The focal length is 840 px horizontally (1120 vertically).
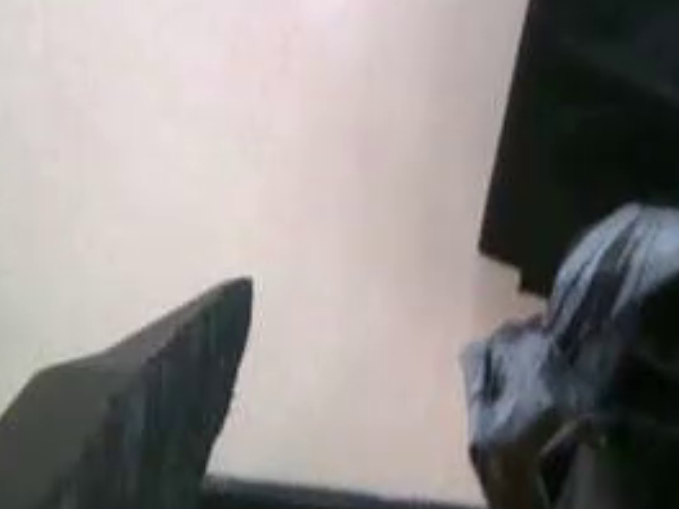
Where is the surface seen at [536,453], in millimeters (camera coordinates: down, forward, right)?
(60, 327, 79)

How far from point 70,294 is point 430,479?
0.879ft

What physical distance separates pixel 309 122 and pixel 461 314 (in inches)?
5.59

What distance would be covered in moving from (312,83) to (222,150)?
67 millimetres

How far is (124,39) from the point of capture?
533 millimetres

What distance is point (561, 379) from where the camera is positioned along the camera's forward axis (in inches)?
12.79

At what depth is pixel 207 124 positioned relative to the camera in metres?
0.545

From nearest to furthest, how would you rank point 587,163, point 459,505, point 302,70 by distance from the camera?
point 587,163 < point 302,70 < point 459,505

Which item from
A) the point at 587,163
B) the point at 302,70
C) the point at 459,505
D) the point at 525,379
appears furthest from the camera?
the point at 459,505

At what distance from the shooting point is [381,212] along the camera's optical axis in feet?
1.810

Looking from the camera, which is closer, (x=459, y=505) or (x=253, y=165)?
(x=253, y=165)

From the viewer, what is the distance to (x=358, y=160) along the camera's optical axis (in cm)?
54.1

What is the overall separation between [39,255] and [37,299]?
0.085 feet

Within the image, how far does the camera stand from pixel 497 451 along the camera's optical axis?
34.2 centimetres

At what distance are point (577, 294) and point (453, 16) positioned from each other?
0.709ft

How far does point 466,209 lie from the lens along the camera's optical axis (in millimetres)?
543

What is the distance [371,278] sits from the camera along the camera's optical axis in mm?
570

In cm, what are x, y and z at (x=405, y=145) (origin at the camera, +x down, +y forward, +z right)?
(-5.1, 53.3, 4.3)

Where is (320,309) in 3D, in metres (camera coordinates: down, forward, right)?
(0.029, 0.584, -0.011)

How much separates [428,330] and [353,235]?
7.4 centimetres

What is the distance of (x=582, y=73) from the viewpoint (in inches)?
17.28

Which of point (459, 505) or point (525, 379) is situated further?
point (459, 505)
